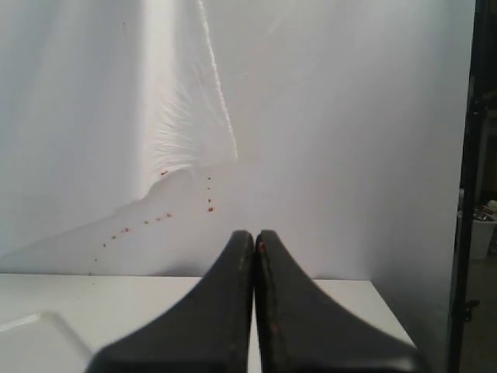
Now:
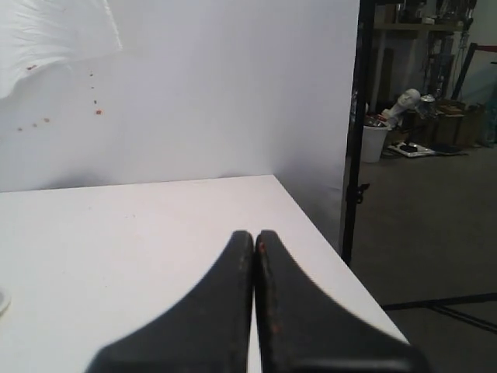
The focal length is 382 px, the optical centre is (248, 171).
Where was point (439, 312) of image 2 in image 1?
out of view
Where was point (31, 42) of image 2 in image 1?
[167, 153]
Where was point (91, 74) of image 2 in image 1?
[209, 178]
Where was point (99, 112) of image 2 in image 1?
[211, 209]
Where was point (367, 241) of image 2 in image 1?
[473, 355]
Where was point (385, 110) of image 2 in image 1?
[492, 201]
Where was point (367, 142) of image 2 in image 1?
[471, 236]
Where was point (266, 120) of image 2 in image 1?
[365, 226]
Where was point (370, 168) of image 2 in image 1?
[478, 267]
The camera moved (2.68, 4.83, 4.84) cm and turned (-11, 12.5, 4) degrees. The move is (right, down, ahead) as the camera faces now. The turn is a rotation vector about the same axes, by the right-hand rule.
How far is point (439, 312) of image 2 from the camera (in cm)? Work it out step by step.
Same point in image 1: out of view, so can't triangulate
Estimated depth ≈ 156.6 cm
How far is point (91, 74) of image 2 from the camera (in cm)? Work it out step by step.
Same point in image 1: (209, 178)
Lens distortion: small
With the camera's turn undone = (209, 178) rotated by (11, -12.5, -4) degrees = (118, 108)
Shift in y = 108 - 74 = 34 px
Pixels from centre = 108 - 171 = -63 px
Depth = (focal length * move down - pixels from centre * move ahead) / shift = (382 * 4.83 - (-63) * 4.84) / 34 = (1845.06 - (-304.92)) / 34 = 2149.98 / 34 = 63.2 cm
